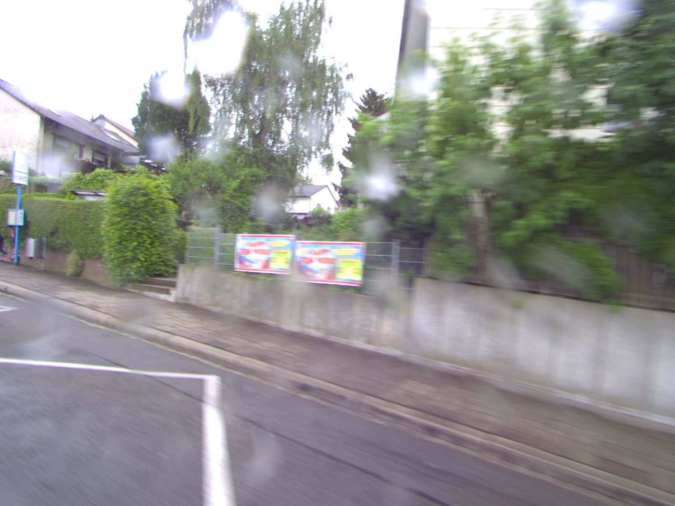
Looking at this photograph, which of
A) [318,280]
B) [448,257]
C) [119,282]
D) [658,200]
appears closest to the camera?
[658,200]

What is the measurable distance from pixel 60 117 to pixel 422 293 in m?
29.5

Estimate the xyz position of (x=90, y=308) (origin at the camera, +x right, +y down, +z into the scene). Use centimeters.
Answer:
(-454, 97, 769)

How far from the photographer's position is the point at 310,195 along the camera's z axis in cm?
6231

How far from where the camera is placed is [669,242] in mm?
4550

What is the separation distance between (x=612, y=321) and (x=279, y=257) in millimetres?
5275

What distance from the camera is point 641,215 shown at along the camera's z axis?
185 inches

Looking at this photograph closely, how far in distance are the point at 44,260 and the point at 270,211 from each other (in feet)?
36.9

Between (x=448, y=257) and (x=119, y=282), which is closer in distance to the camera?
(x=448, y=257)

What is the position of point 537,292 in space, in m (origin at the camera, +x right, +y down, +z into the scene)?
(2.63, 0.49, 5.41)

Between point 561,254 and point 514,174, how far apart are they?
3.64 feet

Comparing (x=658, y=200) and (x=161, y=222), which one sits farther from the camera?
(x=161, y=222)

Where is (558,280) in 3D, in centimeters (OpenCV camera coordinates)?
(283, 34, 529)

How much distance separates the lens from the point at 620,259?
16.2 ft

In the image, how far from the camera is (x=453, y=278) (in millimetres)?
5790

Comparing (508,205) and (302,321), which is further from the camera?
(302,321)

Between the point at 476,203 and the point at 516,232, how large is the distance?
1417 mm

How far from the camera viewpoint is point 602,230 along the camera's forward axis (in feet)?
16.3

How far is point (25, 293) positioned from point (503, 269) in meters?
9.15

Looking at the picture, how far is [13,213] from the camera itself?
12612 mm

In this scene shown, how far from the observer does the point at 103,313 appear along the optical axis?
734 cm

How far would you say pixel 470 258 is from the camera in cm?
569

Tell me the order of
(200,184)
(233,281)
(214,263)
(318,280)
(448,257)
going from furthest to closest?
(200,184) > (214,263) > (233,281) > (318,280) > (448,257)
